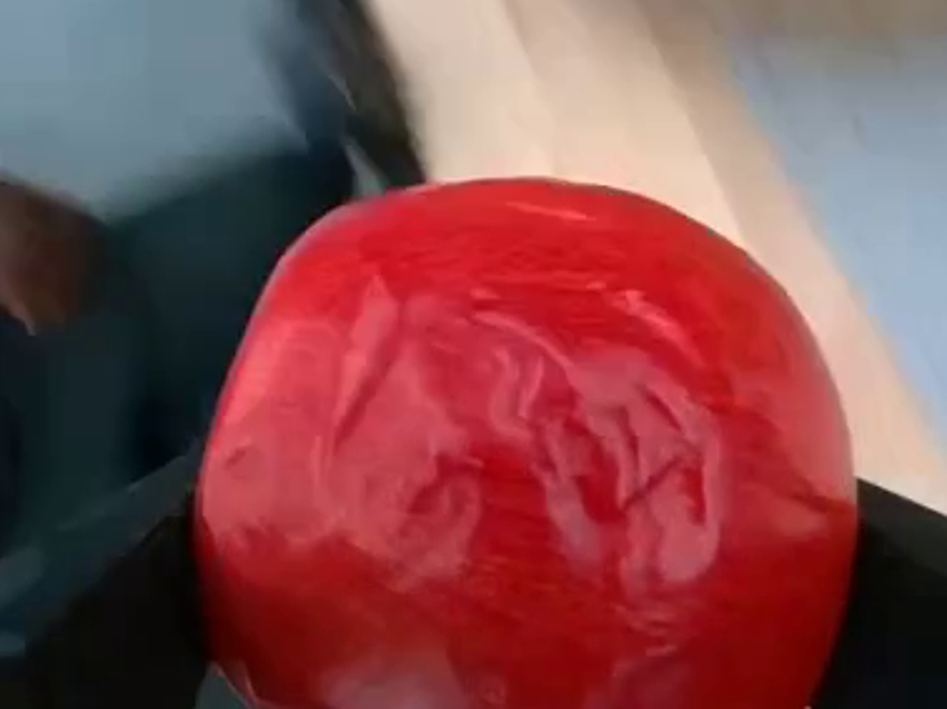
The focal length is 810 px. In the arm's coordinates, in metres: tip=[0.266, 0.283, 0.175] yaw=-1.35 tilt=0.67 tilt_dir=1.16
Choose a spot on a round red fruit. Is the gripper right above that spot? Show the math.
Round red fruit: pixel (529, 464)
Spot straight below the gripper: (501, 467)
Error right in the picture ≈ 0.020 m
Error up in the picture ≈ 0.006 m
Picture right, in the arm's axes = (cos(yaw), sin(yaw)) = (cos(-1.35), sin(-1.35)) = (0.219, -0.976)
Picture up, in the arm's axes = (-sin(yaw), cos(yaw)) = (0.976, 0.219)
Move = error right × picture right + error up × picture up = 0.020 × (0.219, -0.976) + 0.006 × (0.976, 0.219) = (0.010, -0.018) m
Goal = tip + move = (0.266, 0.283) + (0.010, -0.018) = (0.276, 0.265) m
Distance to move = √(0.010² + (-0.018)²) = 0.021 m
Lined up (within 0.02 m)? 0.021 ≥ 0.02, so no
